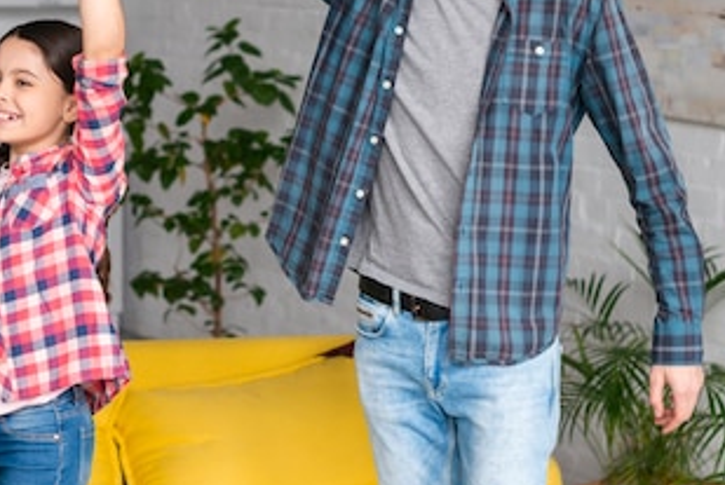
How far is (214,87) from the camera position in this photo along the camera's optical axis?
7.53 m

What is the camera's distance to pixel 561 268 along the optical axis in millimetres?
2908

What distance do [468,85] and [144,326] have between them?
5384mm

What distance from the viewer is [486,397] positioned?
2.84 meters

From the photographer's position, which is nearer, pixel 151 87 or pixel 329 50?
pixel 329 50

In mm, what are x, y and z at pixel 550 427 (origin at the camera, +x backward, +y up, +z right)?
(-2924, -279, 281)

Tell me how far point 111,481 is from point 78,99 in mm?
1383

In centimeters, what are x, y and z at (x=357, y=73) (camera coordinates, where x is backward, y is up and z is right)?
(-290, 26, -1)

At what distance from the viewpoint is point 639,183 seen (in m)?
2.85

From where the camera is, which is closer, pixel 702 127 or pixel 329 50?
pixel 329 50

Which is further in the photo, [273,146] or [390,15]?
[273,146]

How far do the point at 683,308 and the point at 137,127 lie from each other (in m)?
4.00

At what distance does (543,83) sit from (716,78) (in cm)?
237

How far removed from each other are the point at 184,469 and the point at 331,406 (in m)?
0.37

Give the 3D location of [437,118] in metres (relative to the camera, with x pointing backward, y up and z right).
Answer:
(-2.84, 0.18, 0.11)

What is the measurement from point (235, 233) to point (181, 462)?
272 cm

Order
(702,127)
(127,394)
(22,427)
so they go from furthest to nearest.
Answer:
(702,127) → (127,394) → (22,427)

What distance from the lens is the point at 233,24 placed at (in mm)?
6345

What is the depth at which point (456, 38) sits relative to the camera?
9.36ft

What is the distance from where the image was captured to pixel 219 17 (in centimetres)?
741

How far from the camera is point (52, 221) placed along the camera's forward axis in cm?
277

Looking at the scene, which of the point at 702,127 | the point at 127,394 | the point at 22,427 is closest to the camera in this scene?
the point at 22,427

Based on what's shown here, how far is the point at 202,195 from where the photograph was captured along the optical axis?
666 cm
